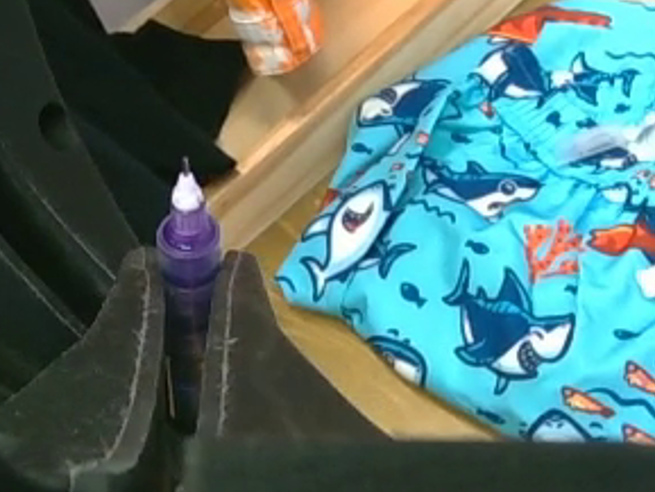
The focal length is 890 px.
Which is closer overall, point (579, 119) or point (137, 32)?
point (579, 119)

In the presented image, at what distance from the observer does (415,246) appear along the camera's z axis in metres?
0.506

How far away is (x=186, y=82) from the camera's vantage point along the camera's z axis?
2.241ft

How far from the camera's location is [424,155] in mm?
551

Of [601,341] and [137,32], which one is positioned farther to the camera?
[137,32]

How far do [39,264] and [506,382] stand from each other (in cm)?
32.4

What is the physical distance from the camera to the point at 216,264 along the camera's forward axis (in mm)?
132

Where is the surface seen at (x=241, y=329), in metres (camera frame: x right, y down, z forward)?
(-0.011, 0.010, 0.109)

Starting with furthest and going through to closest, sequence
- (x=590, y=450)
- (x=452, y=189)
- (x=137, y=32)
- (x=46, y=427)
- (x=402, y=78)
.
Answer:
(x=137, y=32)
(x=402, y=78)
(x=452, y=189)
(x=46, y=427)
(x=590, y=450)

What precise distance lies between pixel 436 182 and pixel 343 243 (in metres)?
0.066

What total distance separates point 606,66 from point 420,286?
7.77 inches

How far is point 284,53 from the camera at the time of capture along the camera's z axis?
0.534m

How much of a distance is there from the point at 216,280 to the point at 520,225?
1.220 ft

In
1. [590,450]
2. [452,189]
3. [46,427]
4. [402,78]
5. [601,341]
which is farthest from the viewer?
[402,78]

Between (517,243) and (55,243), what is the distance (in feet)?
1.175

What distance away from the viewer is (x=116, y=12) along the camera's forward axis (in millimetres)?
733

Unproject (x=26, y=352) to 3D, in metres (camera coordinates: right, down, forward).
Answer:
(-0.048, 0.017, 0.140)

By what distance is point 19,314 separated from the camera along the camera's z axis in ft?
0.460

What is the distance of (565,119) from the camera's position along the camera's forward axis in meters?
0.539

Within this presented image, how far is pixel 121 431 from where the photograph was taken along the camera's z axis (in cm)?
7.8

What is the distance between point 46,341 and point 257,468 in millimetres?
117

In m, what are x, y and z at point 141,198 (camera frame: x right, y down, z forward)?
(-0.096, -0.025, 0.452)
